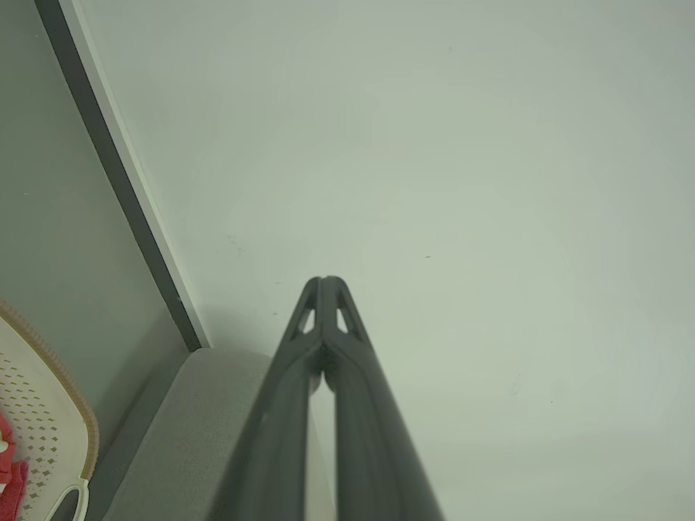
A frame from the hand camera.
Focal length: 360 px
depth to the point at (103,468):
21.3 inches.
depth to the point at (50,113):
21.0 inches.
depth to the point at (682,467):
30.8 inches.
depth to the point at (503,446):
33.9 inches.
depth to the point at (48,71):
20.7 inches.
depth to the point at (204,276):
27.8 inches.
